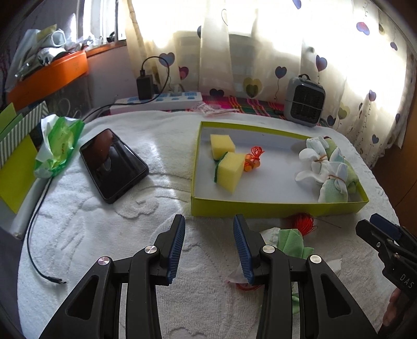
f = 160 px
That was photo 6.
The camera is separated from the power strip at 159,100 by 36.7 centimetres.
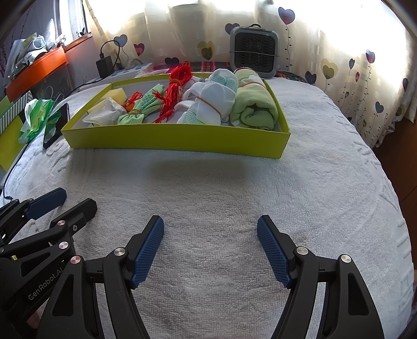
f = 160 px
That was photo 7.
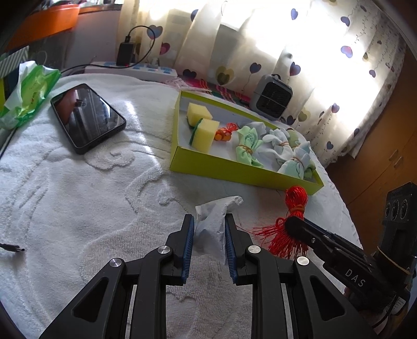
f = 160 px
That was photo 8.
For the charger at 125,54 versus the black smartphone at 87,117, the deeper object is the charger.
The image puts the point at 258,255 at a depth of 7.1 centimetres.
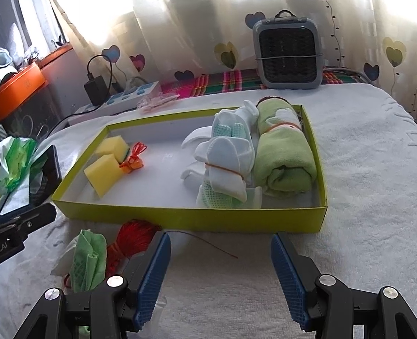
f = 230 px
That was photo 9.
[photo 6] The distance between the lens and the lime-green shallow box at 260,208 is 15.4 centimetres.
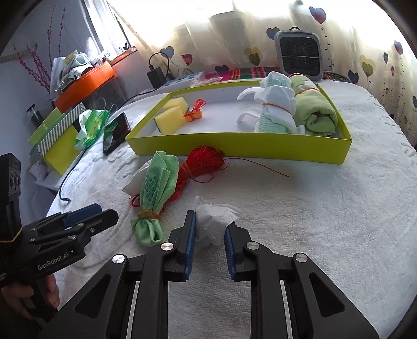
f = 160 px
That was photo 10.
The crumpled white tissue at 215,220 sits 9.8 centimetres from the camera.
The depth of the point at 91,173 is 25.8 centimetres.
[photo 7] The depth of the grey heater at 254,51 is 29.6 centimetres.
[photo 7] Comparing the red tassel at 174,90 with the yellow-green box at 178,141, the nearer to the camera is the yellow-green box.
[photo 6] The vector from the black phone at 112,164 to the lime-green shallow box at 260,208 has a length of 20.5 centimetres.
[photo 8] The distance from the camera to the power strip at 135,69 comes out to 30.2 centimetres.
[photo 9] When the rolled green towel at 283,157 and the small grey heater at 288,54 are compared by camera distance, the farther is the small grey heater.
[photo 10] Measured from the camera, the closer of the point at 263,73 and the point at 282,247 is the point at 282,247.
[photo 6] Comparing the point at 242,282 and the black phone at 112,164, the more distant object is the black phone at 112,164.
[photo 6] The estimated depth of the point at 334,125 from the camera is 49.6 centimetres.
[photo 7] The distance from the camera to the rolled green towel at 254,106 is 15.8 centimetres.
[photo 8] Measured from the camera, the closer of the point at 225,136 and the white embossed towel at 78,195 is the white embossed towel at 78,195.
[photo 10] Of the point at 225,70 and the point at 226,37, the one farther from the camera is the point at 225,70.
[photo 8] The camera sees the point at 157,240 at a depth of 12.3 centimetres.
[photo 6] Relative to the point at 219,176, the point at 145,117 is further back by 13.5 centimetres.
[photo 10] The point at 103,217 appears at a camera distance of 13.6 centimetres.
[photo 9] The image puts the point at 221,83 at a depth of 46.0 centimetres.
